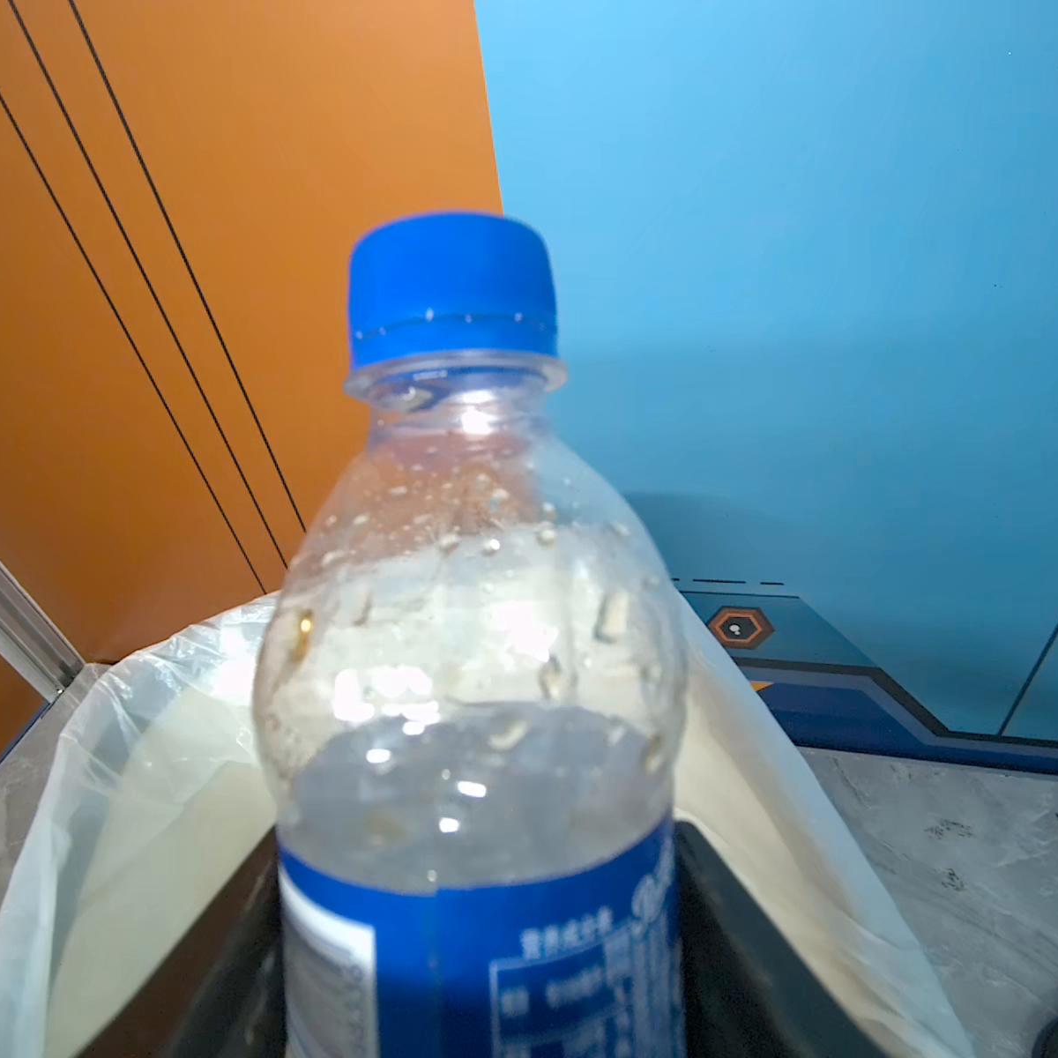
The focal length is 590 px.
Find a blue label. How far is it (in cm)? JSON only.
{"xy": [536, 967], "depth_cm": 6.2}
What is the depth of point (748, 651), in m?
0.452
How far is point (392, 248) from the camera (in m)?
0.083
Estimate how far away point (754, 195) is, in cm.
27.3
